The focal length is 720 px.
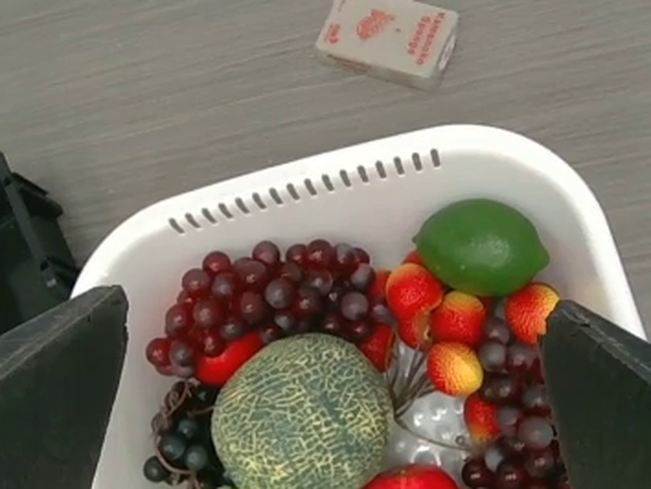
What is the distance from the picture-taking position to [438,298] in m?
0.495

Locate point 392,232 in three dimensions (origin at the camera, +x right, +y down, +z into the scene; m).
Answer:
(0.049, -0.009, 0.522)

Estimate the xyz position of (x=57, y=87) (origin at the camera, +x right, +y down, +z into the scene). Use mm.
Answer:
(-268, -158, 724)

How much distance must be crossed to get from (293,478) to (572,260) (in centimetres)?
21.9

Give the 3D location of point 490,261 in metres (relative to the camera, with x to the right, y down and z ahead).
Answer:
(0.108, 0.011, 0.468)

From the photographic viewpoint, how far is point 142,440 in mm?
496

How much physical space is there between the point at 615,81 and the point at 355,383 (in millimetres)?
341

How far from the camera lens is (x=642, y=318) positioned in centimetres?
52.9

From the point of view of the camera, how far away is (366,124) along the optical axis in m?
0.630

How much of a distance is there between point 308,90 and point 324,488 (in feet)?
1.174

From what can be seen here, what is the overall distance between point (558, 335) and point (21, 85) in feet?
2.357

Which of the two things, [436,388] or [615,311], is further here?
[436,388]

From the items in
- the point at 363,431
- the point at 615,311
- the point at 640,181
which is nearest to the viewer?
the point at 615,311

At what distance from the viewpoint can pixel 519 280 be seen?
0.472 meters

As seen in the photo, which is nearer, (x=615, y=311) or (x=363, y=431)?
(x=615, y=311)

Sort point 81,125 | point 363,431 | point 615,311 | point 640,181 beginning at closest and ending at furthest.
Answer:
point 615,311 → point 363,431 → point 640,181 → point 81,125

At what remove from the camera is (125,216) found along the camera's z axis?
2.161 ft

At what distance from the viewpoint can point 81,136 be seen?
697 millimetres

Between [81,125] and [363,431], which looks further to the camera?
[81,125]

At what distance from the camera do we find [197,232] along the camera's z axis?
488 mm

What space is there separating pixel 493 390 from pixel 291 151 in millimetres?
283

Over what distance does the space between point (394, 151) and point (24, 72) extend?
18.57 inches

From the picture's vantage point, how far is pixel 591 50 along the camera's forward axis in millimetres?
602
